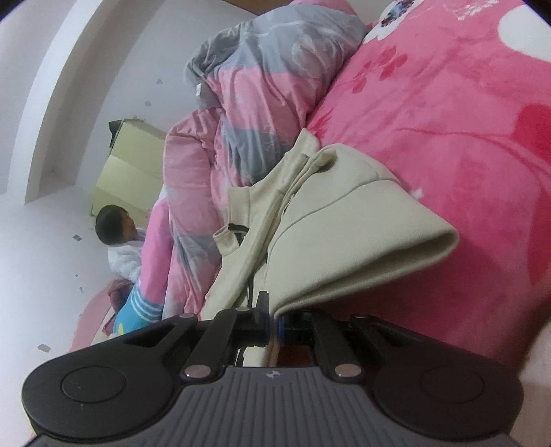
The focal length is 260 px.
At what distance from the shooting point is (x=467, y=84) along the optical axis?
14.4 centimetres

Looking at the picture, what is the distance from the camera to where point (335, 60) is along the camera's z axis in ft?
1.653

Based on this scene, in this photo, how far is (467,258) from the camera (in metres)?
0.111

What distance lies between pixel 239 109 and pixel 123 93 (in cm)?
253.7

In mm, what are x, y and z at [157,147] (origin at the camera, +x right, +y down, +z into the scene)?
(-1075, -822, 2112)

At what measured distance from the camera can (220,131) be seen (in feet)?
2.310

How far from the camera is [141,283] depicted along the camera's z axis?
0.812m

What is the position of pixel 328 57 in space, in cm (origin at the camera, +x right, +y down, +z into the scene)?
(13.2, -42.9, 49.9)

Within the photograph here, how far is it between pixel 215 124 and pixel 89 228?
7.077 ft

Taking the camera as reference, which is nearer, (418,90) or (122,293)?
(418,90)

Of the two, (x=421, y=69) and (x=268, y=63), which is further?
(x=268, y=63)

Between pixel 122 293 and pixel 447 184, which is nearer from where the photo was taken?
pixel 447 184

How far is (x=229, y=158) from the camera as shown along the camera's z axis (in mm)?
622

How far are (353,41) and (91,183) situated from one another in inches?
122.26

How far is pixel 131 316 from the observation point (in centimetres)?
80.1

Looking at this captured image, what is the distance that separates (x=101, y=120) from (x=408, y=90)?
121.82 inches

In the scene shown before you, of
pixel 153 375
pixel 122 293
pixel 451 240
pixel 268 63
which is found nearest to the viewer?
pixel 153 375

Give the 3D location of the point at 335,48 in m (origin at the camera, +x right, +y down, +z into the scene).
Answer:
(0.150, -0.452, 0.484)

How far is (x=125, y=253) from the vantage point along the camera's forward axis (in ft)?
3.924

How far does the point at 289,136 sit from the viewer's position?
57.2 cm

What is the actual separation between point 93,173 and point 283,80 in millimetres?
2886

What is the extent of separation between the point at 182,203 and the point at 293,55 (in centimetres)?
49.8

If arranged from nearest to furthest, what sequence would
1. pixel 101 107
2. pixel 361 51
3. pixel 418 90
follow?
1. pixel 418 90
2. pixel 361 51
3. pixel 101 107
